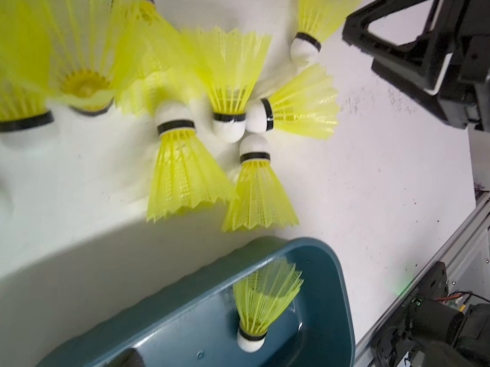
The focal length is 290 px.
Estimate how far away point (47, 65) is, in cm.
15.0
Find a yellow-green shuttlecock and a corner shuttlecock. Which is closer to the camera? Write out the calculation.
Yellow-green shuttlecock: pixel (259, 208), depth ≈ 22.4 cm
Corner shuttlecock: pixel (190, 181), depth ≈ 18.7 cm
Depths: 18.7 < 22.4
Answer: corner shuttlecock
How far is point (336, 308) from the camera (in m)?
0.28
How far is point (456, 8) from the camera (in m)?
0.15
